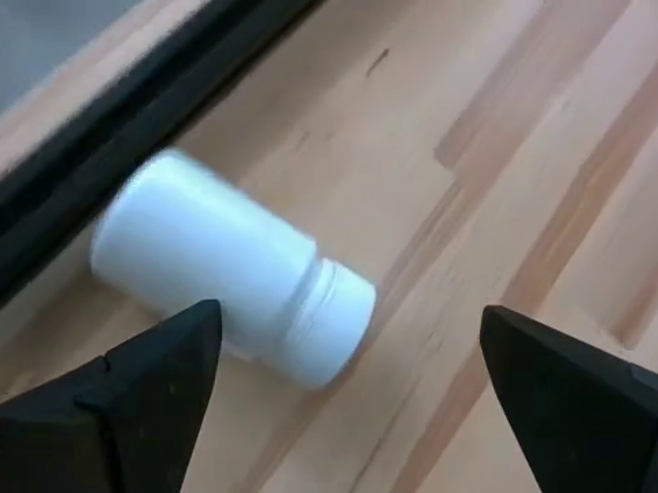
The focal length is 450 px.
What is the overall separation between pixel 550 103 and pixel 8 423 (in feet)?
0.685

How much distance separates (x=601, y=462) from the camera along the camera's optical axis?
69 mm

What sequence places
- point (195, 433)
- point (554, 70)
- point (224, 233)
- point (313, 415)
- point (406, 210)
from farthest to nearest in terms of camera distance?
point (554, 70) → point (406, 210) → point (313, 415) → point (224, 233) → point (195, 433)

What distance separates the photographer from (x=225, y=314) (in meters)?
0.112

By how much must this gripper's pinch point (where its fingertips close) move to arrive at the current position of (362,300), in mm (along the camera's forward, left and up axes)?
(13, -2, 5)

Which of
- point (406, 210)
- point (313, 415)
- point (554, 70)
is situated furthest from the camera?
point (554, 70)

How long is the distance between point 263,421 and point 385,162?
100mm

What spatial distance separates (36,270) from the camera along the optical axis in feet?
0.429

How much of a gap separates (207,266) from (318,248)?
0.171 ft

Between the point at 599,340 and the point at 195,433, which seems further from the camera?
the point at 599,340

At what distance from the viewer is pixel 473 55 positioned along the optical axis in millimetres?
185

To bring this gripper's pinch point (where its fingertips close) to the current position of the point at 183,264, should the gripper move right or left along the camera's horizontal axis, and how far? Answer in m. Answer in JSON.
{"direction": "left", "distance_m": 0.044}

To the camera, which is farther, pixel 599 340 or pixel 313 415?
pixel 599 340

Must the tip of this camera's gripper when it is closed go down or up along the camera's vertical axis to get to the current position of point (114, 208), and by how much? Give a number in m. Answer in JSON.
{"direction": "up", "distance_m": 0.029}

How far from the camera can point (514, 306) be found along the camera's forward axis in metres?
0.169

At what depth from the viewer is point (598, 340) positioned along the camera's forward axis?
176 mm

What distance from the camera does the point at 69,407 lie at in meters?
0.058

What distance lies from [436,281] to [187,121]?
10.5 centimetres

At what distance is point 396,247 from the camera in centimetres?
16.2

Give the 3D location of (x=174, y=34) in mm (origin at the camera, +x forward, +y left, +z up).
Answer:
(141, 50, 68)

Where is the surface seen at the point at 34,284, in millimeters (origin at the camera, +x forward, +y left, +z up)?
(131, 89, -11)

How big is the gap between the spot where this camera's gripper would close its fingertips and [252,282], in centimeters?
2.9

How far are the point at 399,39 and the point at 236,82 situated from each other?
0.069 metres

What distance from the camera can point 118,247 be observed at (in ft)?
0.346

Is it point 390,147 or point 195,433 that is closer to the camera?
point 195,433

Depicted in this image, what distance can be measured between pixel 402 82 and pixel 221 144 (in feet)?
0.246

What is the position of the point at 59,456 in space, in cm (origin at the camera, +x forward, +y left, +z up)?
(4.9, 3.1, -2.4)
